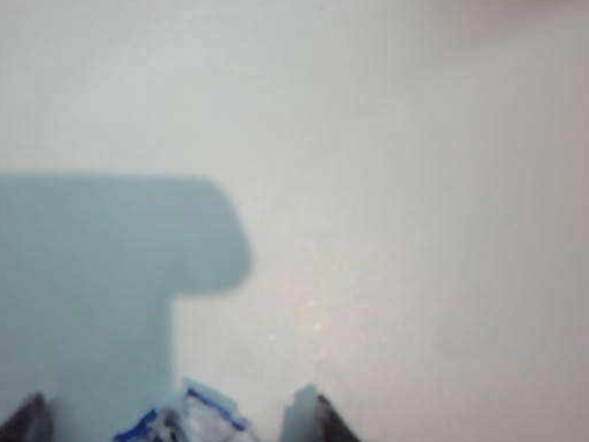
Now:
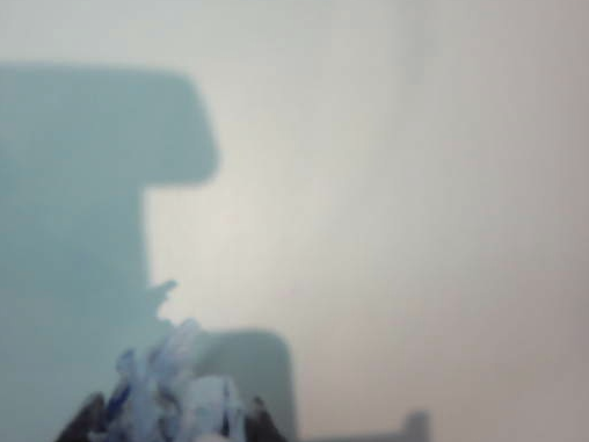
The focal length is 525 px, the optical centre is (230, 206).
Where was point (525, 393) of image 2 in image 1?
out of view
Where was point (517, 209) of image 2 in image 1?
out of view
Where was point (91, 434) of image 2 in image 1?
on the gripper
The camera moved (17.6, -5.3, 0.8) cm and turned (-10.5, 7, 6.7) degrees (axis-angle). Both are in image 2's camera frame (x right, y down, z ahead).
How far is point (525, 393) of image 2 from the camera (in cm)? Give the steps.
In image 1: out of view, so can't triangulate
Depth by eye ≈ 14.2 cm
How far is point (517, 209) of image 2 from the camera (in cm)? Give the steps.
In image 1: out of view, so can't triangulate
Depth by eye ≈ 13.8 cm
